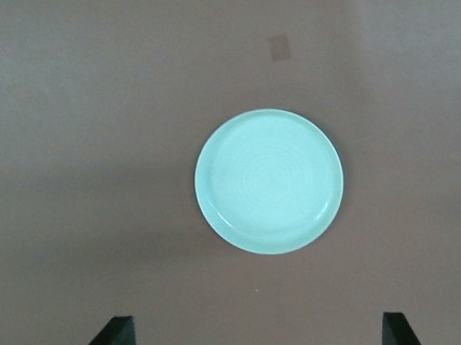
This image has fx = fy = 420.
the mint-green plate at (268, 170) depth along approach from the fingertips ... 37.3 cm.
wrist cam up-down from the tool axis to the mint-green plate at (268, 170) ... Up by 2.1 cm.
